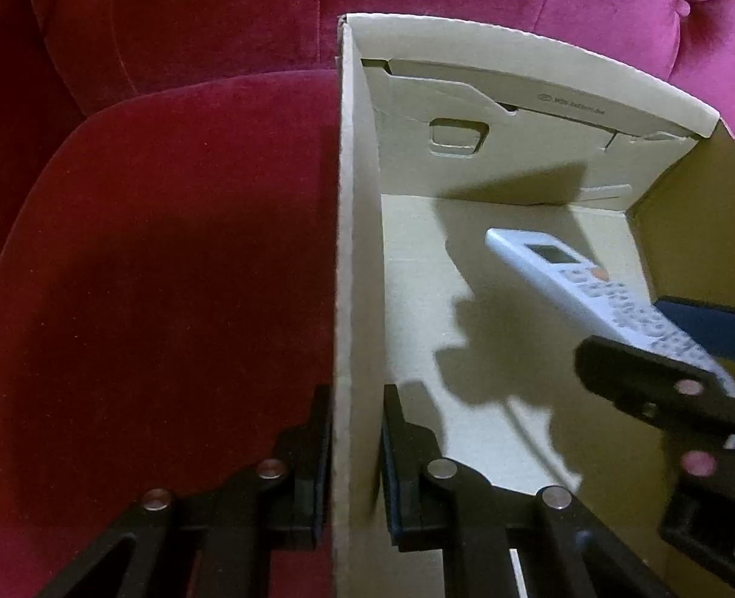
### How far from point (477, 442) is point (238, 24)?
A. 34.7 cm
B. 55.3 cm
A

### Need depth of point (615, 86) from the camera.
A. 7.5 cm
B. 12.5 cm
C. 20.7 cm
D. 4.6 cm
B

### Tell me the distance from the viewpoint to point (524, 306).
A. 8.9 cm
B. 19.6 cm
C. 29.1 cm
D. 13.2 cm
B

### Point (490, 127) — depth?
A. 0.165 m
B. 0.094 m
A

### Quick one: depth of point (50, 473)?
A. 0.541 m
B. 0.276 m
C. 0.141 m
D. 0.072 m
C

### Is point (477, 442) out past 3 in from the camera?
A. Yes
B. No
A

